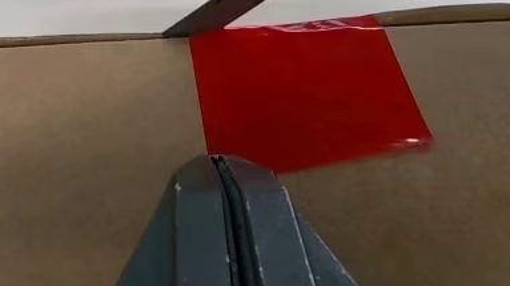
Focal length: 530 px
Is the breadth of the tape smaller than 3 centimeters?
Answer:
No.
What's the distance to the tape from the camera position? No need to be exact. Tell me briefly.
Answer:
Roughly 12 centimeters from the viewpoint.
